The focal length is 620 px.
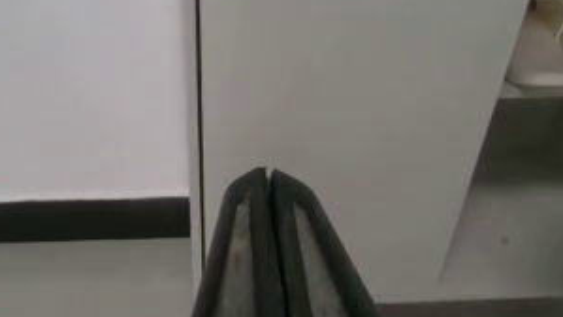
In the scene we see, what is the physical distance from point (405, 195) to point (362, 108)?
0.10m

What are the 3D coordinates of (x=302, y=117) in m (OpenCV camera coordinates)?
(0.014, -0.030, 0.474)

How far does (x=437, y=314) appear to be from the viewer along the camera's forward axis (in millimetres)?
746

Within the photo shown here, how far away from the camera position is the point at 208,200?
49.7 cm

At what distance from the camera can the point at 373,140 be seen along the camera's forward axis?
500 mm

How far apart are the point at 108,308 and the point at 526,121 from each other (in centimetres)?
58.9

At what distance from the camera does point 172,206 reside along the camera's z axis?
2.689ft

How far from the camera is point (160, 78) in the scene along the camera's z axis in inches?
28.42

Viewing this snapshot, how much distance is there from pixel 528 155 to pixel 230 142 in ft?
1.66

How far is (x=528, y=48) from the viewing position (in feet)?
1.96

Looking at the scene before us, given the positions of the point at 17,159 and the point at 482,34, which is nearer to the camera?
the point at 482,34

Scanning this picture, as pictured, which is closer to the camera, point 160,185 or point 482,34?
point 482,34

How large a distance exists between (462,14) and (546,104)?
42.7cm

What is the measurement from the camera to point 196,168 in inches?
18.92

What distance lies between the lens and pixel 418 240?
1.885 ft

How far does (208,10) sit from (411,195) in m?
0.24

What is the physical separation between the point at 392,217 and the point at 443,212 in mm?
46

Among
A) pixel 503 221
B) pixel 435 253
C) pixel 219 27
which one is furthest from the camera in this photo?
pixel 503 221

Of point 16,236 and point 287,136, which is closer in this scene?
point 287,136

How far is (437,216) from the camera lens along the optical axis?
0.56 metres

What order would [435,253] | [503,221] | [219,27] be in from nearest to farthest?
[219,27] < [435,253] < [503,221]

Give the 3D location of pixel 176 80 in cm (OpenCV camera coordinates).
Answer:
(-12.6, -9.0, 72.2)

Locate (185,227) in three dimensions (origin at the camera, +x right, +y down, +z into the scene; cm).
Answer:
(-13.4, 9.5, 83.5)
